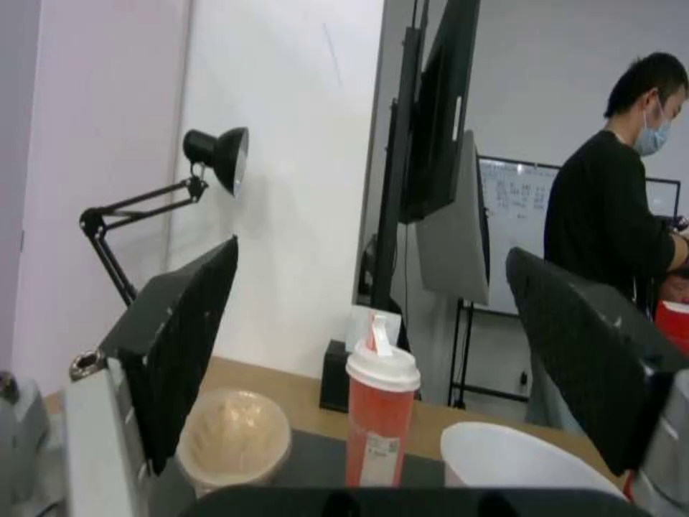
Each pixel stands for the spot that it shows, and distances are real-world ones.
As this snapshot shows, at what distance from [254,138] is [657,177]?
11.146ft

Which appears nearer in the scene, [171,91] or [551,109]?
[171,91]

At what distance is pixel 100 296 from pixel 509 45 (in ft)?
10.491

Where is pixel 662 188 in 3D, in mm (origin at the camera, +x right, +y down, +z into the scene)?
(2637, -428, 2811)

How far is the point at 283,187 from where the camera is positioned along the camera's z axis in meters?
0.957

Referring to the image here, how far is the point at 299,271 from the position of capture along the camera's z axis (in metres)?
0.952

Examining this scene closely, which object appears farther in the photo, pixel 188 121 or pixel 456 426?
pixel 188 121

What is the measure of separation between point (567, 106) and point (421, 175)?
2.613 metres

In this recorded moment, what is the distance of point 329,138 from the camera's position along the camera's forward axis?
94.5cm

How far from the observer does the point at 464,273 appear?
1.964m

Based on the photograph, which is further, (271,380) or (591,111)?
(591,111)

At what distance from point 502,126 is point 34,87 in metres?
2.989

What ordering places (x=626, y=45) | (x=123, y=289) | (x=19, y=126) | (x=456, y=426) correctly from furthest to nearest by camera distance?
(x=626, y=45) → (x=19, y=126) → (x=123, y=289) → (x=456, y=426)

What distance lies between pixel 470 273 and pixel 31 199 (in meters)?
1.862

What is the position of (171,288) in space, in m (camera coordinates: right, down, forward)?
(-0.047, 0.006, 0.096)

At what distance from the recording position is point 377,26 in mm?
933

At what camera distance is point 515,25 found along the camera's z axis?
2909 millimetres

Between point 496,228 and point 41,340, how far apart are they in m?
2.820

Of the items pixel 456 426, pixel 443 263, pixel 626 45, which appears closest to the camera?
pixel 456 426

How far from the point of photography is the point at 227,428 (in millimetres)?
546

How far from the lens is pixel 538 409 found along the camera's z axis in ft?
4.913

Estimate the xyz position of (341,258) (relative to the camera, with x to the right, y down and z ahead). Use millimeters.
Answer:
(-1, 0, 943)

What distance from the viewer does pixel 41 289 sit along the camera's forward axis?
96.6 centimetres
